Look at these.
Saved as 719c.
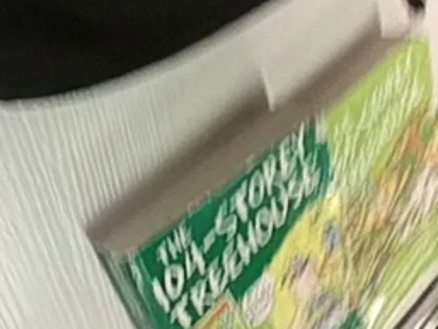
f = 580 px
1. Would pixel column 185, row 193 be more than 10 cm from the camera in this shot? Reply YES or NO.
YES
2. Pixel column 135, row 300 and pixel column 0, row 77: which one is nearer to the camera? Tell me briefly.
Looks like pixel column 0, row 77.
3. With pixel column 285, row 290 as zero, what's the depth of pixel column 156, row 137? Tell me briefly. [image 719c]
Close to -5.2 cm.
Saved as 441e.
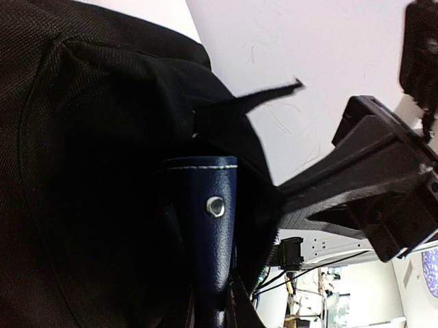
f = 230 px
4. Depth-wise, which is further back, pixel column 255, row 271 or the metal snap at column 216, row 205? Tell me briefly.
Looks like pixel column 255, row 271.
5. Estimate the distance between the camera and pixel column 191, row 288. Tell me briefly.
Estimated at 7.8 cm.
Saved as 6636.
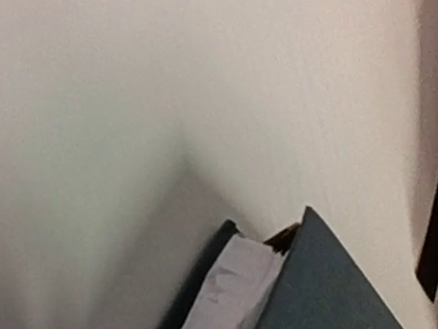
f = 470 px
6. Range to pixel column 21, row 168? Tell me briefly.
9.7 cm, roughly.
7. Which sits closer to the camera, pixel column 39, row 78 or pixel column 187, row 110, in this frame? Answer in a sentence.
Pixel column 39, row 78 is the nearer one.
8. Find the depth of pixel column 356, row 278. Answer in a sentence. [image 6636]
The depth is 11.9 cm.
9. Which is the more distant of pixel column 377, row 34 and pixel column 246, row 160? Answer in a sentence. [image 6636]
The farther one is pixel column 377, row 34.
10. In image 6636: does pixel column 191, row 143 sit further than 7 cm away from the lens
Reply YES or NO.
YES
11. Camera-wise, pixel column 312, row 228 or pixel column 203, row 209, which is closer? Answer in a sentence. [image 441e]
Pixel column 203, row 209 is closest.
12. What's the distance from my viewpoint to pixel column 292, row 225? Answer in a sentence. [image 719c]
I'd estimate 31.1 cm.
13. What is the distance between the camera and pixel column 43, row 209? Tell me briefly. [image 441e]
Maybe 9.0 cm.
